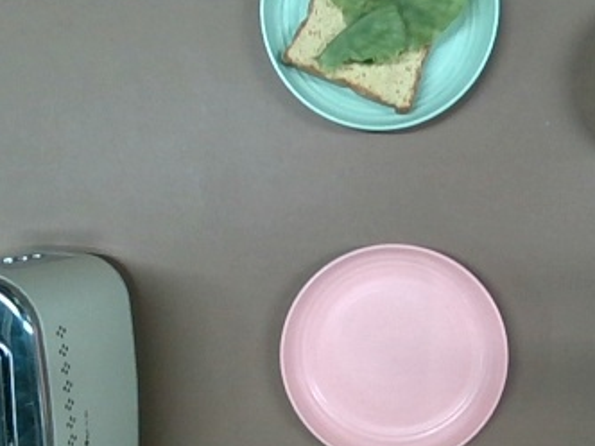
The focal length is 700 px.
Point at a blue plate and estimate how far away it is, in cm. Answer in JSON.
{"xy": [461, 56], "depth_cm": 58.8}
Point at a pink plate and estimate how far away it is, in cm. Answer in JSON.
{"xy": [393, 351], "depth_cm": 62.6}
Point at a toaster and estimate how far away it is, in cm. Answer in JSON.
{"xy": [15, 344], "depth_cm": 45.5}
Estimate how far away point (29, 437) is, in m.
0.46
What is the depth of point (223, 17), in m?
0.60
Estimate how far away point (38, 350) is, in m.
0.46
